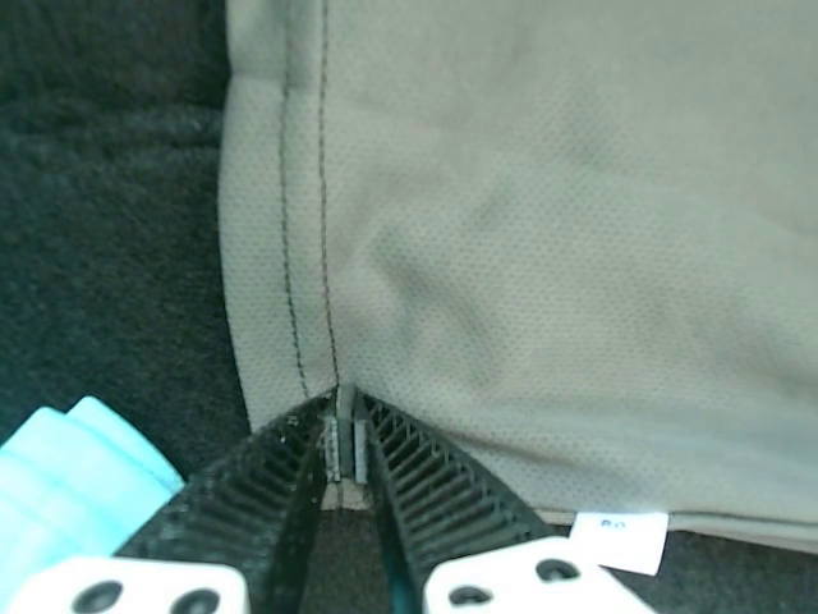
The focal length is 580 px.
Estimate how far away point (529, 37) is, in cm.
14.7
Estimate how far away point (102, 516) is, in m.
0.126
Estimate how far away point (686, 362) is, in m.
0.157
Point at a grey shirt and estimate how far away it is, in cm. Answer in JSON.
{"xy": [537, 230], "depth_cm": 14.3}
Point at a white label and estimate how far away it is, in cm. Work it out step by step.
Position in the image: (616, 539)
Edges: (571, 528), (663, 545)
Apparent span = √((663 − 571)² + (545 − 528)²) = 94 px
True span ≈ 2.4 cm
Depth = focal length × true span / apparent span = 580 × 2.4 / 94 = 14.8 cm
